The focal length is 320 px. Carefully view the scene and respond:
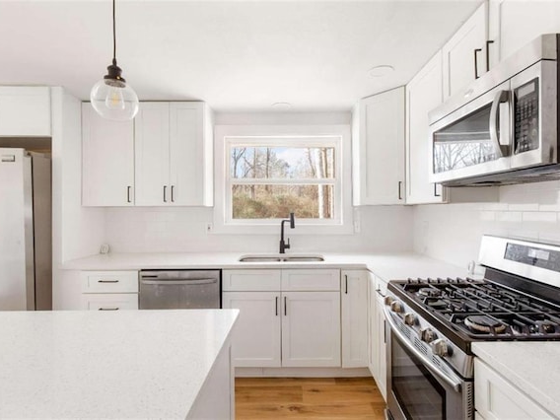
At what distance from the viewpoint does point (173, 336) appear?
106 centimetres

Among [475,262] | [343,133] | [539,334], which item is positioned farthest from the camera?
[343,133]

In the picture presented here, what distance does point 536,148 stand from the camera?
0.99 metres

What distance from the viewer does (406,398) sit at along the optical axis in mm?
1473

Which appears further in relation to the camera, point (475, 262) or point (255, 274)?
point (255, 274)

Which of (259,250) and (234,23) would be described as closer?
(234,23)

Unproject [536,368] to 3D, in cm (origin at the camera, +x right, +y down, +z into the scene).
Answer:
(67, 41, 81)

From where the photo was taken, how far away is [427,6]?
4.89ft

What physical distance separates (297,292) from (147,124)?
1.93 m

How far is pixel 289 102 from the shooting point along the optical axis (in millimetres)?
2790

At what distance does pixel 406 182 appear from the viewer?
245cm

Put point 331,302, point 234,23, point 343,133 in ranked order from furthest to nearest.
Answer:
point 343,133, point 331,302, point 234,23

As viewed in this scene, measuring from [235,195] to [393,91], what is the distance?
5.68 feet

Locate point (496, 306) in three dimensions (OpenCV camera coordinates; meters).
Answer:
(0.87, 0.39, 1.26)

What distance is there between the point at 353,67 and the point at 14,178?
2525mm

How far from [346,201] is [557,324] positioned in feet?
6.94

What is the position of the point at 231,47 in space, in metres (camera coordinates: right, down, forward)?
(-0.29, -0.95, 1.88)

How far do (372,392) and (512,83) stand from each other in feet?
7.03

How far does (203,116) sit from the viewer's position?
2.82 metres

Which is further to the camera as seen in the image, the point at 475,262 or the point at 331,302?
the point at 331,302

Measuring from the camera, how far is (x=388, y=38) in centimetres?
177

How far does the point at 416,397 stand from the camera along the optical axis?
1.36 metres

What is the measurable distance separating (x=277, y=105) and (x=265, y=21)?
1.26 m
